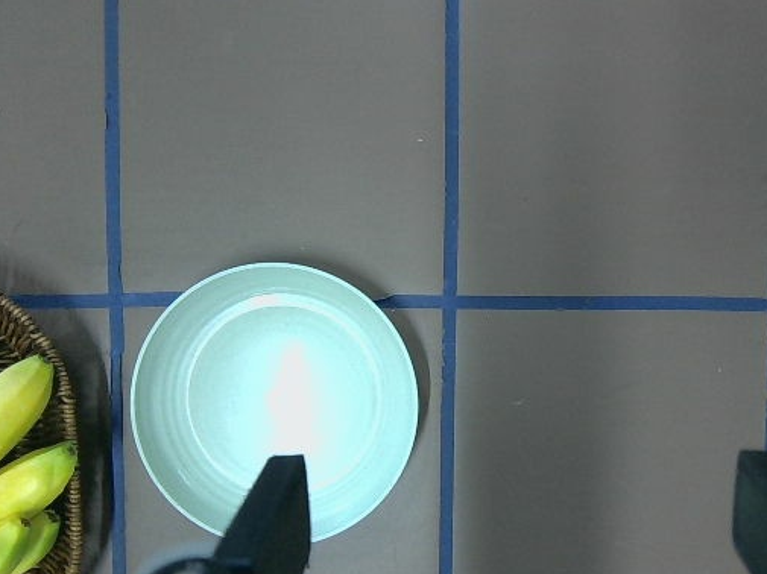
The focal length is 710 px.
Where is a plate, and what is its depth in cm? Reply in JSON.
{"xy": [272, 359], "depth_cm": 50.6}
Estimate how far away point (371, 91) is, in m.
0.502
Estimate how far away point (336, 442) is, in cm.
51.1
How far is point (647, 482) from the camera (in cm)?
52.3
